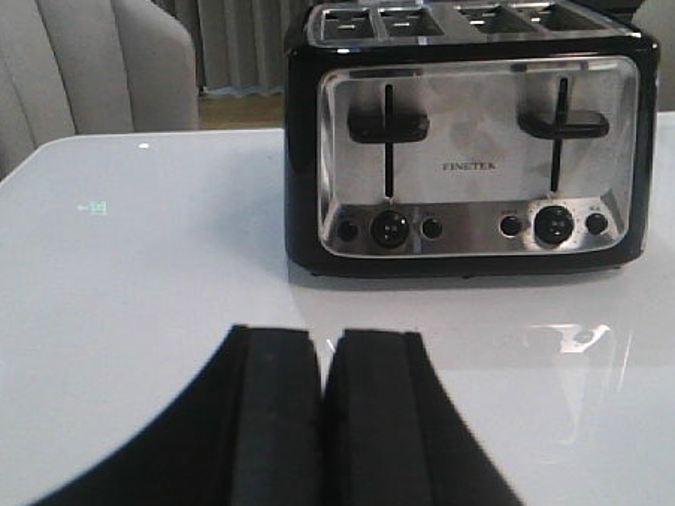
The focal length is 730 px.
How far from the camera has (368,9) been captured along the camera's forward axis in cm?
65.9

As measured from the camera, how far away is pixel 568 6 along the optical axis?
2.036 feet

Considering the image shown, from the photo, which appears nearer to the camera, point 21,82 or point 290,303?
point 290,303

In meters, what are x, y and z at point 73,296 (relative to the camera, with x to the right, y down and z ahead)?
(-0.197, 0.032, 0.550)

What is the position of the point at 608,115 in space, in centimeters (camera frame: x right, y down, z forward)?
(18.1, -9.2, 49.1)

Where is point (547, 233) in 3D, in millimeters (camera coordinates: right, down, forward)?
(148, -14, 519)

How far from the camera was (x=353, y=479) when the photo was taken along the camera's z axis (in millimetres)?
81

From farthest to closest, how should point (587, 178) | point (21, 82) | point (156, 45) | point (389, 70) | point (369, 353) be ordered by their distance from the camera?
point (156, 45) → point (21, 82) → point (587, 178) → point (389, 70) → point (369, 353)

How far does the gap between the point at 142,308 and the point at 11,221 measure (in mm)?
233

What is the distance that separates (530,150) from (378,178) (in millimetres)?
106

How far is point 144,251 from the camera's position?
2.027 ft

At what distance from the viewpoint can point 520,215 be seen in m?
0.520

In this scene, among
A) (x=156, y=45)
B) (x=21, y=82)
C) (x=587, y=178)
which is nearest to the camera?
(x=587, y=178)

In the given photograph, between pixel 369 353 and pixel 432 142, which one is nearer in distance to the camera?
pixel 369 353

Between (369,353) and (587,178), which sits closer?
(369,353)

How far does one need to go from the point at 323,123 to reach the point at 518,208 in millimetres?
151

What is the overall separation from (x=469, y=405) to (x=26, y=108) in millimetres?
1318

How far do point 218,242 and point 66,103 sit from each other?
1.089 metres

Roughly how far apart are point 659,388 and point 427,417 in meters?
0.381

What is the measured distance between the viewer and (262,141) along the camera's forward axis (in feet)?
2.908

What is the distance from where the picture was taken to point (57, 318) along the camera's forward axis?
20.52 inches

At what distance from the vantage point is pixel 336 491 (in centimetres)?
8.2

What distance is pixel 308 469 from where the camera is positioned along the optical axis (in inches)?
3.29
